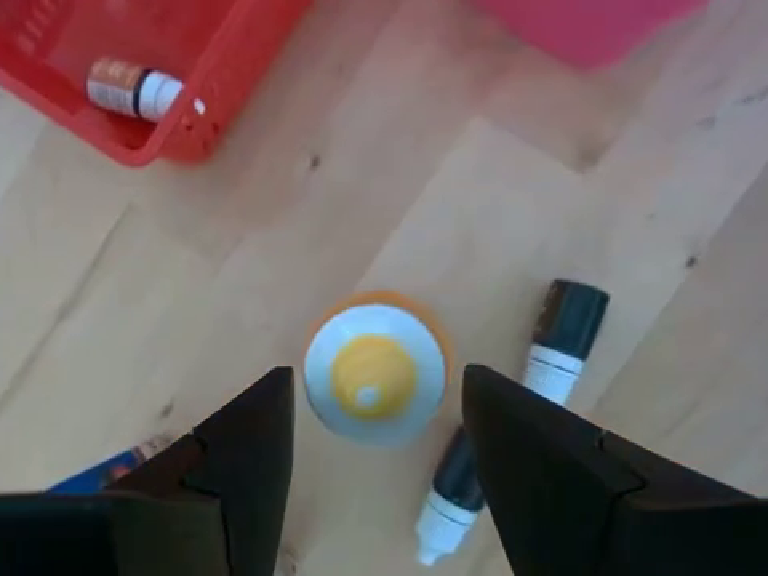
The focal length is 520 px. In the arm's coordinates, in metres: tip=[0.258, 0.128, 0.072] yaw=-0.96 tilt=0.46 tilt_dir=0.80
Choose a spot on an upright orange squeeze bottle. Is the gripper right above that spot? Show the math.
Upright orange squeeze bottle: pixel (373, 373)
Going straight down, the gripper lands at: (375, 383)
Error right in the picture ≈ 0.000 m
Error up in the picture ≈ 0.003 m
Picture right, in the arm's axes = (cos(yaw), sin(yaw)) = (cos(-0.96), sin(-0.96)) = (0.574, -0.819)
Picture up, in the arm's axes = (-sin(yaw), cos(yaw)) = (0.819, 0.574)
Move = error right · picture right + error up · picture up = 0.000 · (0.574, -0.819) + 0.003 · (0.819, 0.574) = (0.002, 0.002) m
Target = tip + move = (0.258, 0.128) + (0.002, 0.002) = (0.260, 0.130) m
Length of the move = √(0.002² + 0.002²) = 0.003 m
Lined up (within 0.02 m)? 0.003 < 0.02, so yes
